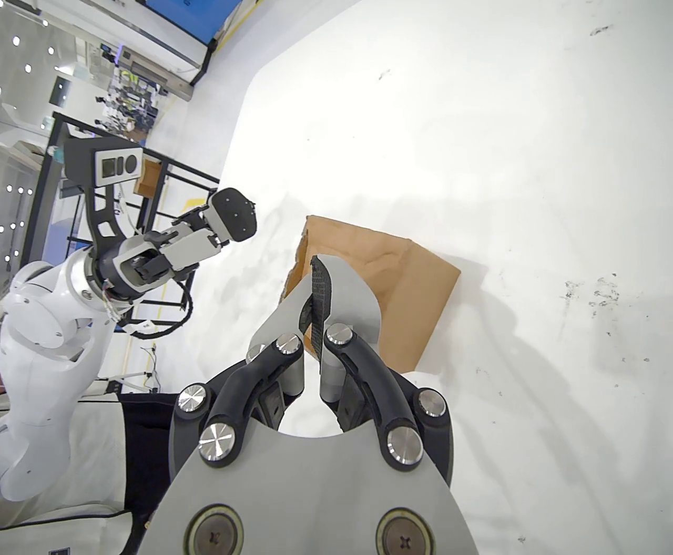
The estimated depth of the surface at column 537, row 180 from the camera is 15 cm.
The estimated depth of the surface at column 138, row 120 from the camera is 381 cm.
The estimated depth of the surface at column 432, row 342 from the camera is 18 cm.
